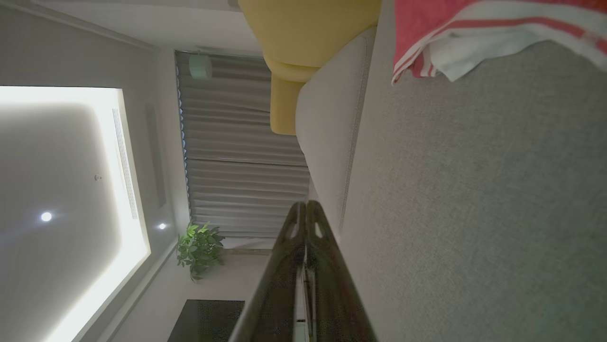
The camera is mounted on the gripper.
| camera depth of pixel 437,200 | 7.0 in |
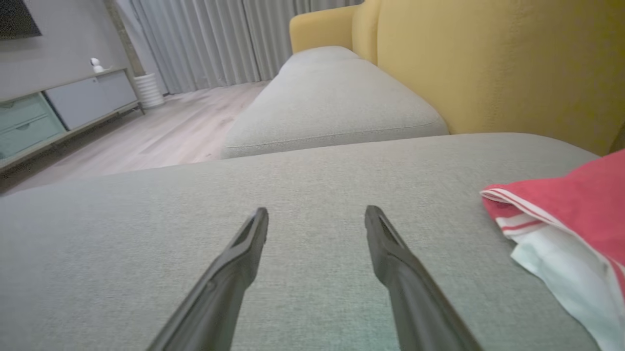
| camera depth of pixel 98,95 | 82.0 in |
